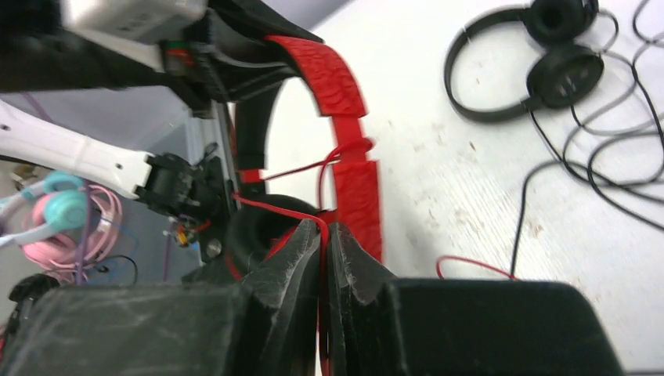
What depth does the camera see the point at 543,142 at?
39.2 cm.
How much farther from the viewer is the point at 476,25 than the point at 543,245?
11.0 cm.
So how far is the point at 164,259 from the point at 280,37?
55.3 cm.
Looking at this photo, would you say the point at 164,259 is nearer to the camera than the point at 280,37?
Nope.
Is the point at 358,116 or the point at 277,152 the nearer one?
The point at 358,116.
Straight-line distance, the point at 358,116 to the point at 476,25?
38.8 cm.
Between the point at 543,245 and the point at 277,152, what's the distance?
41.3 cm.
